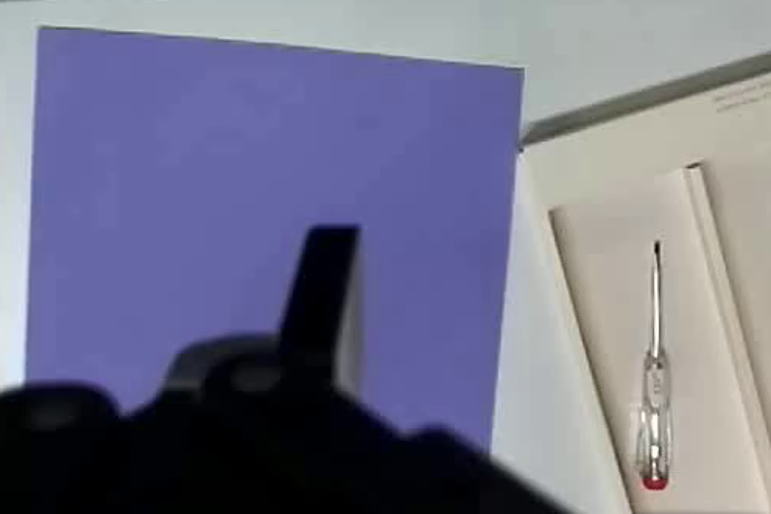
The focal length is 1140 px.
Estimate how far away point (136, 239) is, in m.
0.619
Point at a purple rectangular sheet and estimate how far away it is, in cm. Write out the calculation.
Location: (215, 144)
Edges: (31, 212), (507, 259)
Span in pixels = √((507 - 31)² + (259 - 212)²) = 478 px
True span ≈ 25.9 cm
Distance = focal length × true span / span in pixels = 1140 × 25.9 / 478 = 61.8 cm
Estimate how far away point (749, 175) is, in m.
0.640
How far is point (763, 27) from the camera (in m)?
0.634
